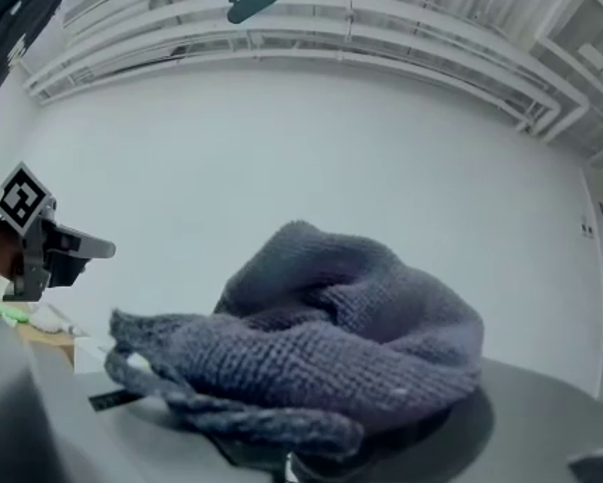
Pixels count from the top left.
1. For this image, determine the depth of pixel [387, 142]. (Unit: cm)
Around 98.5 cm.
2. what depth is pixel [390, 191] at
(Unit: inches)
Maybe 35.7 in.
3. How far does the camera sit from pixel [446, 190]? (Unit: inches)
Roughly 34.5 in.
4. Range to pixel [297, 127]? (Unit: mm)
Around 1067 mm.
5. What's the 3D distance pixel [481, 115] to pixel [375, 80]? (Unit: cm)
Close to 80.4 cm.
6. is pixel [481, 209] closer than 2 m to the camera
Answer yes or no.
Yes.
